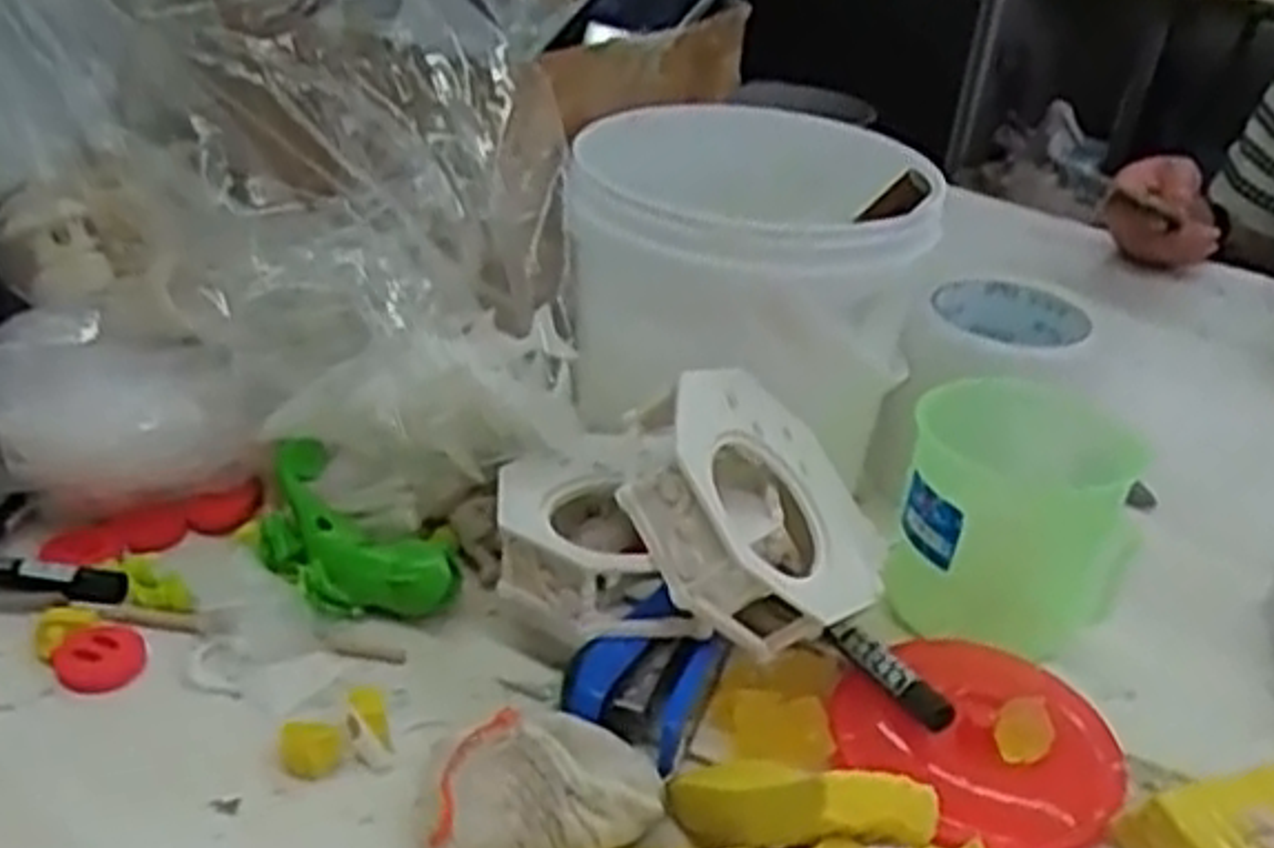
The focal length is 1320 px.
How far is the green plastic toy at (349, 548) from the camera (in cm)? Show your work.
Edge pixels: (273, 457), (456, 597)
Physical span ≈ 10.2 cm
Span in pixels = √((456 - 273)² + (597 - 457)²) = 230 px
Distance = focal length × physical span / span in pixels = 1320 × 10.2 / 230 = 58.5 cm
